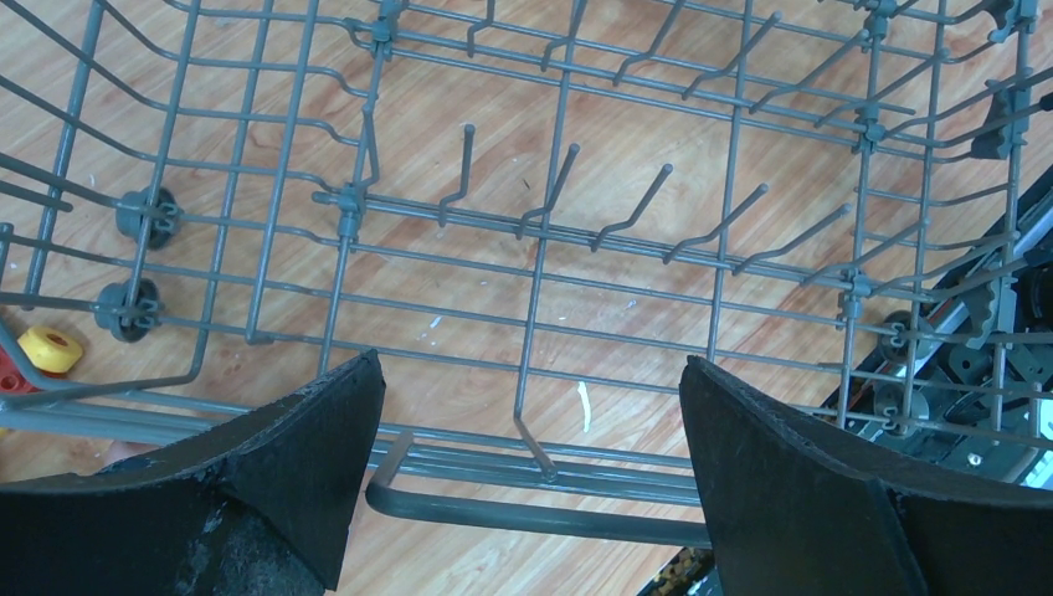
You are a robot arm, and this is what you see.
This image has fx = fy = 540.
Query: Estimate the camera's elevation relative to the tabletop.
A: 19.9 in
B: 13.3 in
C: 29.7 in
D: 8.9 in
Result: B: 13.3 in
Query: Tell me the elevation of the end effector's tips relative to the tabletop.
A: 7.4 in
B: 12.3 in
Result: A: 7.4 in
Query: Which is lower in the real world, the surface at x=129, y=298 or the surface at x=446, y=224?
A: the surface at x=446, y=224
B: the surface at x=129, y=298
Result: A: the surface at x=446, y=224
